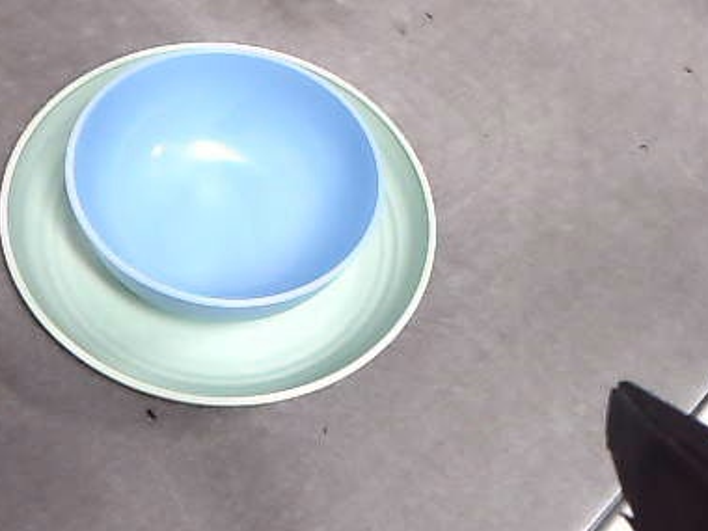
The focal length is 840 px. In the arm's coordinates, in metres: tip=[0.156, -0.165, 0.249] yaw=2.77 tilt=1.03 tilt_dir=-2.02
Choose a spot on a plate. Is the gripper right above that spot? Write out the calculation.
Plate: pixel (278, 356)
Spot straight below the gripper: below the image
Error right in the image ≈ 0.016 m
Error up in the image ≈ 0.124 m
Image right, in the arm's axes = (cos(yaw), sin(yaw)) = (cos(2.77), sin(2.77)) = (-0.932, 0.363)
Image up, in the arm's axes = (-sin(yaw), cos(yaw)) = (-0.363, -0.932)
Move = error right * image right + error up * image up = 0.016 * (-0.932, 0.363) + 0.124 * (-0.363, -0.932) = (-0.060, -0.110) m
New position = tip + move = (0.156, -0.165) + (-0.060, -0.110) = (0.096, -0.275) m
Distance to move = sqrt((-0.060)^2 + (-0.110)^2) = 0.125 m
Lined up (within 0.02 m)? 0.125 >= 0.02, so no
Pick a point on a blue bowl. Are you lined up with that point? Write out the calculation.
Blue bowl: pixel (224, 170)
Spot straight below the gripper: below the image
Error right in the image ≈ -0.013 m
Error up in the image ≈ 0.220 m
Image right, in the arm's axes = (cos(yaw), sin(yaw)) = (cos(2.77), sin(2.77)) = (-0.932, 0.363)
Image up, in the arm's axes = (-sin(yaw), cos(yaw)) = (-0.363, -0.932)
Move = error right * image right + error up * image up = -0.013 * (-0.932, 0.363) + 0.220 * (-0.363, -0.932) = (-0.068, -0.210) m
New position = tip + move = (0.156, -0.165) + (-0.068, -0.210) = (0.088, -0.375) m
Distance to move = sqrt((-0.068)^2 + (-0.210)^2) = 0.221 m
Lined up (within 0.02 m)? 0.221 >= 0.02, so no
